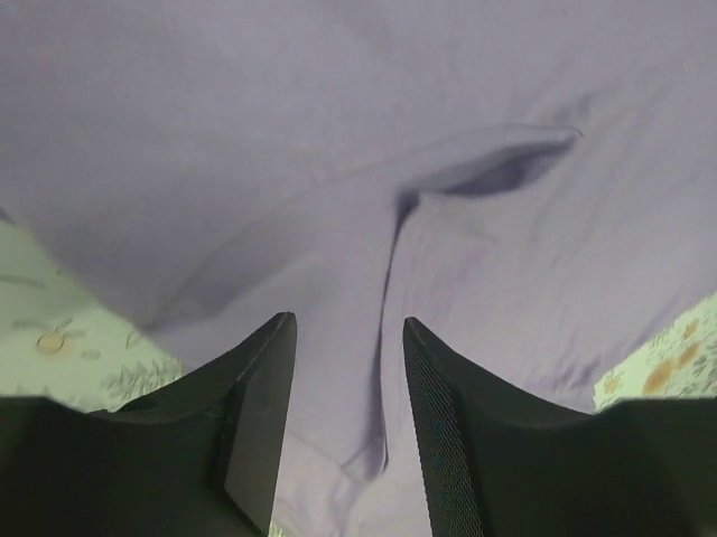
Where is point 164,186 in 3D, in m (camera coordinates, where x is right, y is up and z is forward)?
(-0.066, 0.031, 0.156)

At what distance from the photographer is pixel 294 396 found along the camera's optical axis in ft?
0.73

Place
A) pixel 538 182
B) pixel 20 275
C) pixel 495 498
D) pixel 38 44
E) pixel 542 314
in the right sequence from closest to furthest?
1. pixel 495 498
2. pixel 38 44
3. pixel 20 275
4. pixel 538 182
5. pixel 542 314

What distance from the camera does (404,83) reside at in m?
0.18

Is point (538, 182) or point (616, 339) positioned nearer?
point (538, 182)

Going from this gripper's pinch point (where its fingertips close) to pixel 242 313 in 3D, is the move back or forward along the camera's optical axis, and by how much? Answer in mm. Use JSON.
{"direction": "forward", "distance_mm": 42}

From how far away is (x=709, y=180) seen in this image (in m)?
0.31

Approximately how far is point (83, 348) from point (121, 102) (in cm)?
9.3

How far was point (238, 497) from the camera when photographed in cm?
7.7

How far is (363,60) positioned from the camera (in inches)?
6.65

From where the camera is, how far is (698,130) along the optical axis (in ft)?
0.93

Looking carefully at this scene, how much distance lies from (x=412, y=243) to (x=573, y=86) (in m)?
0.12

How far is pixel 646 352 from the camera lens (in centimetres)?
38.3

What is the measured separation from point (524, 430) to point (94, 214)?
0.506 feet

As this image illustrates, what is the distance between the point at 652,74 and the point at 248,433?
0.28 m

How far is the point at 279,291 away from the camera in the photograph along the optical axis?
0.639 feet

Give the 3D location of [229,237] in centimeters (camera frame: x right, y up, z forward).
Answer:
(-4.8, 1.4, 17.5)

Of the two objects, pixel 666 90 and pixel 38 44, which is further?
pixel 666 90

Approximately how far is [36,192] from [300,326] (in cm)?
11.5

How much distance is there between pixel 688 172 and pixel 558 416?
0.32 meters

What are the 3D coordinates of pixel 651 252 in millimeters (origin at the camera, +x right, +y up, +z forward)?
(221, 15, 317)

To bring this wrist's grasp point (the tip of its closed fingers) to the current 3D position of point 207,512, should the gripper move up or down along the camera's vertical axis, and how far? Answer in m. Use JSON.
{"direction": "down", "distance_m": 0.020}

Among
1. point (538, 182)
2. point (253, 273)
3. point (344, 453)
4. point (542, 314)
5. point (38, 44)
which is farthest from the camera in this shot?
point (542, 314)

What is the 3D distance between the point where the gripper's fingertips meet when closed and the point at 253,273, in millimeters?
56

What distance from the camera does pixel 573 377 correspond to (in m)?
0.34

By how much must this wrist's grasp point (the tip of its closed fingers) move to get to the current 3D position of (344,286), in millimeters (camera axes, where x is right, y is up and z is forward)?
(-1, 11, 60)

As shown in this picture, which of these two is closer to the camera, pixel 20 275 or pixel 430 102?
pixel 20 275
